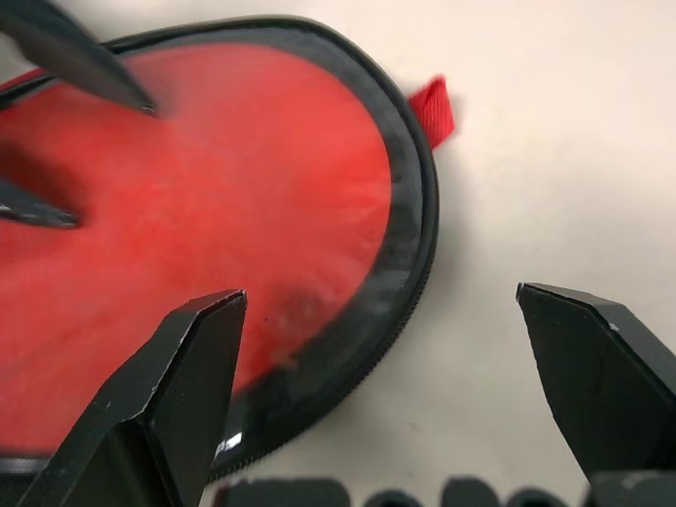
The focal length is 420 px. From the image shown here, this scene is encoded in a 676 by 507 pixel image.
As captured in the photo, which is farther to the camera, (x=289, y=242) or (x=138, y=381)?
(x=289, y=242)

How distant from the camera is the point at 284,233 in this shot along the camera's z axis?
13.5 cm

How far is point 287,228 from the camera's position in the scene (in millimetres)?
136

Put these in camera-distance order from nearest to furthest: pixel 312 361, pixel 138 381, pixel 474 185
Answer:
pixel 138 381 < pixel 312 361 < pixel 474 185

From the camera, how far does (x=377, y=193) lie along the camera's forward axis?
5.43 inches

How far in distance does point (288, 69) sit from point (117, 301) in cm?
11.0

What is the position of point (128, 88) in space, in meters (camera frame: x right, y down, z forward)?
(-0.072, -0.058, 0.146)

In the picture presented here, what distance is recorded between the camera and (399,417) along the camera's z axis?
12.4 centimetres

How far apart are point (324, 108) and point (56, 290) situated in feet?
0.362

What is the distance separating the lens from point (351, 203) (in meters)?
0.137

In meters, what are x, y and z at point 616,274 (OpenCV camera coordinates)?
(0.097, 0.007, 0.141)

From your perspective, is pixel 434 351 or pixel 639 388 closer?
pixel 639 388

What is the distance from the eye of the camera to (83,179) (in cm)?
14.7

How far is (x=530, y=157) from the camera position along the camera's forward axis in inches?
6.50

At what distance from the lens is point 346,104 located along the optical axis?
0.157 metres

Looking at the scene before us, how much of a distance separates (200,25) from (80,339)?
14.6 cm

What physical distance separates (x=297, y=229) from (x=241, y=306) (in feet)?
0.147

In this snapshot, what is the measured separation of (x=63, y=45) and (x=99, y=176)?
0.139 ft

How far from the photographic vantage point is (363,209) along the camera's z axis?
0.446 feet

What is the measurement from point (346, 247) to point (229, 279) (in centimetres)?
3.8

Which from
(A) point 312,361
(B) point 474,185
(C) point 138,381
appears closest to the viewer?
(C) point 138,381

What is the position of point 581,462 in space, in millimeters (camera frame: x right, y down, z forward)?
(46, 39, 77)
